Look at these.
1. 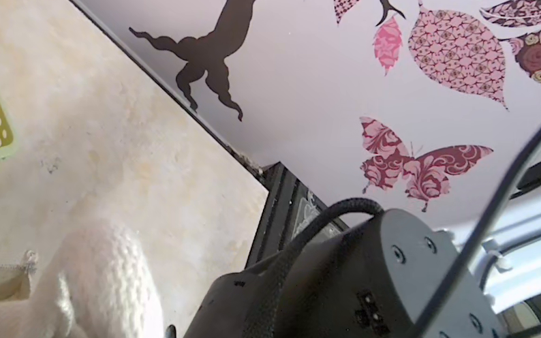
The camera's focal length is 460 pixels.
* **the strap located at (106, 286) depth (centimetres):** 8.5
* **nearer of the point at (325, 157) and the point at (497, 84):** point at (497, 84)
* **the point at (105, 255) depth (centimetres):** 8.8
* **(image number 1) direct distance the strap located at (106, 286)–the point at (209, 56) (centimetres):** 71.9
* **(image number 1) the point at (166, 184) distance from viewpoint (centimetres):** 65.3
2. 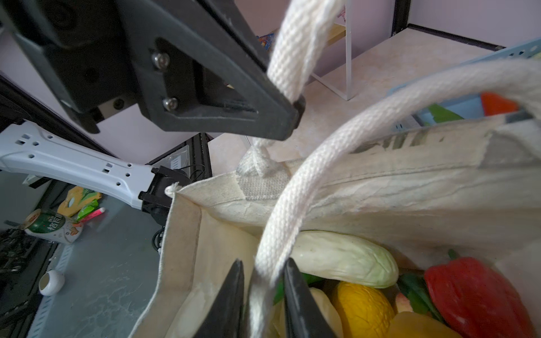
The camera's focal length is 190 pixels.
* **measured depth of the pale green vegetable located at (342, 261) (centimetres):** 17.8
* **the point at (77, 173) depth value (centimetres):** 30.1
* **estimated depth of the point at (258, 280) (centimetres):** 8.1
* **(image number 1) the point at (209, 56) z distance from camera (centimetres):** 77.2
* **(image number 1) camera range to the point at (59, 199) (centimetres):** 51.4
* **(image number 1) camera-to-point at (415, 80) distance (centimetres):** 73.7
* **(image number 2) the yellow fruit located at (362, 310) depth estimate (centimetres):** 16.9
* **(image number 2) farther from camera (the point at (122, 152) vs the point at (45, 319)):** point at (122, 152)
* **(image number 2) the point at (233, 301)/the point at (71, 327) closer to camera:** point at (233, 301)
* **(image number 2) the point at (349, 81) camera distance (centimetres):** 44.9
